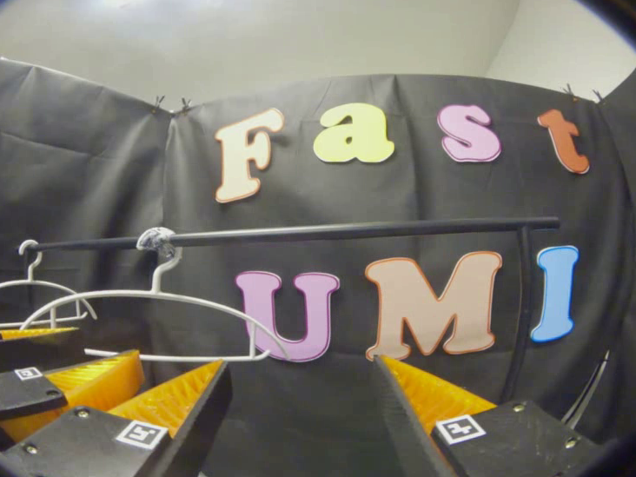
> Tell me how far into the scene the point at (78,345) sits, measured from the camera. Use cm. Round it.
About 48 cm.
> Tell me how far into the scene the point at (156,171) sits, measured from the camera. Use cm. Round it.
About 84 cm.
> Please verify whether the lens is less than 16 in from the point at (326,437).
No.
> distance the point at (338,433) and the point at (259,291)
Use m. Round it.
About 0.55 m.
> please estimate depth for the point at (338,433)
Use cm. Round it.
About 62 cm.
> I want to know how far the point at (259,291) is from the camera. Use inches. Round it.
About 30 in.
